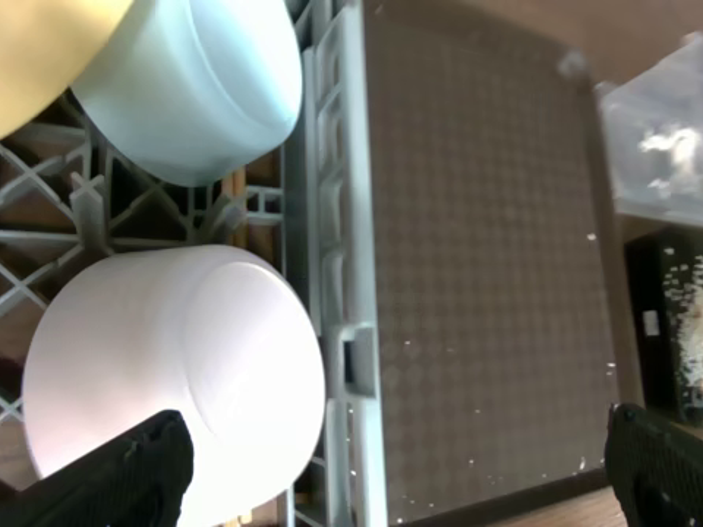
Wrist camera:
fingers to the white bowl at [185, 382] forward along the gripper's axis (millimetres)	45
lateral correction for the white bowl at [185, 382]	left
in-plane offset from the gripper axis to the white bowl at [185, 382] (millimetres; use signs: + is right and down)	(-64, 26)
